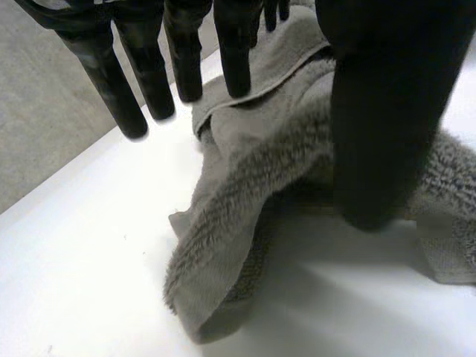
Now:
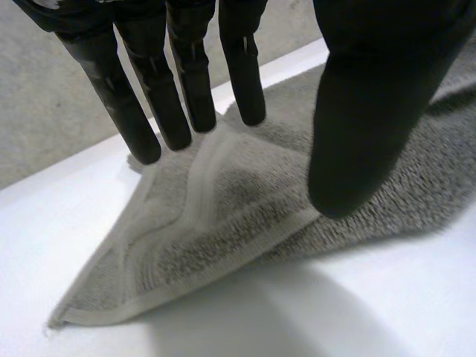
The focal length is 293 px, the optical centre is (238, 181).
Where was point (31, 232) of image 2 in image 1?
[0, 271]
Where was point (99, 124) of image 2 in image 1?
[38, 166]
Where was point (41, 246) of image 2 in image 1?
[12, 278]
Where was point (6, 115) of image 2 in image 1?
out of view
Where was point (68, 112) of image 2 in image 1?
[5, 162]
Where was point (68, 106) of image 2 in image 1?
[4, 157]
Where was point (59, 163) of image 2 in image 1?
[9, 209]
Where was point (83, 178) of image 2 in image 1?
[35, 217]
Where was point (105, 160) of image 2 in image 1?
[51, 197]
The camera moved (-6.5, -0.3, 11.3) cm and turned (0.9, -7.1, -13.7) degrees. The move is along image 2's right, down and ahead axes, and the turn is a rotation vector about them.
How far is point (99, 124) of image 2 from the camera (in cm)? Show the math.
Same point in image 1: (38, 166)
Lens distortion: small
Without the rotation = (38, 166) rotated by (-0.9, 7.1, 13.7) degrees = (95, 132)
Shift in y = 132 - 124 = 8 px, too small to triangulate
Estimated depth ≈ 62.2 cm
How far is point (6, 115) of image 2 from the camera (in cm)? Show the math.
Same point in image 1: out of view, so can't triangulate
Estimated depth ≈ 54.2 cm
